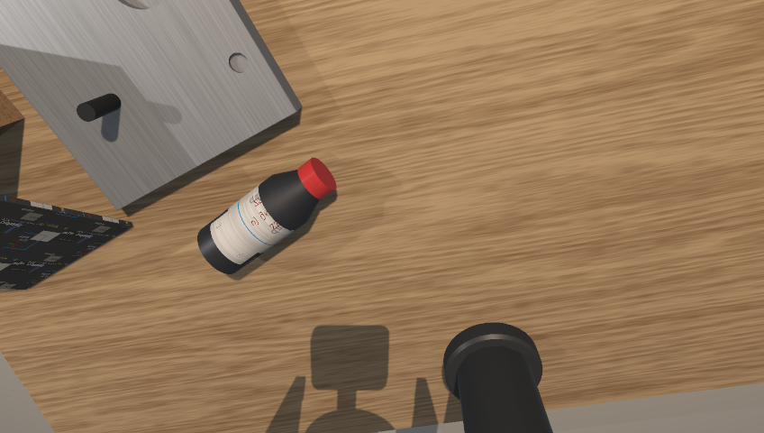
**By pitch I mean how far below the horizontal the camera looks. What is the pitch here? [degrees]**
65

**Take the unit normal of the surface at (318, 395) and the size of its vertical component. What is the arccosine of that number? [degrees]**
0

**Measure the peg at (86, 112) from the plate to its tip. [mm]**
33

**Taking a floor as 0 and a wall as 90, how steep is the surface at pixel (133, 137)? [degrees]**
0

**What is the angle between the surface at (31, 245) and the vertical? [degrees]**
40

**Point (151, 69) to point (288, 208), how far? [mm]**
137

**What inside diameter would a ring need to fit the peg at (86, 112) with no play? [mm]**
12

